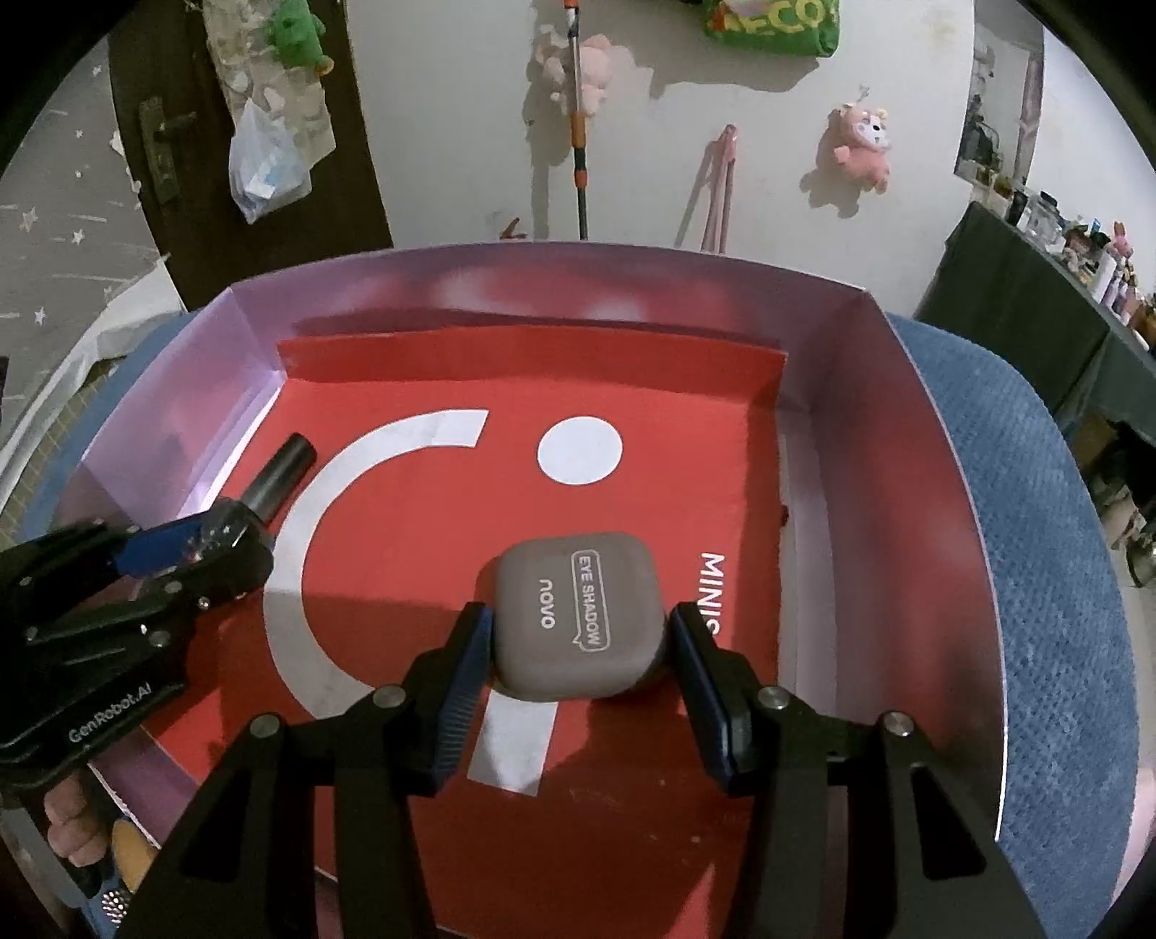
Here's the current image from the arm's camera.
Q1. What distance is the box at (933, 521) from the camera at in mm?
A1. 83 mm

Q2. Please tell me the depth of the grey eye shadow case at (579, 615) as seen from the camera. Answer in mm.
A2. 115 mm

Q3. how wide would u say the grey eye shadow case at (579, 615) is
Answer in mm.
A3. 46 mm

Q4. What's the z-distance of the red sheet at (651, 521) from the camera in mm?
A4. 151 mm

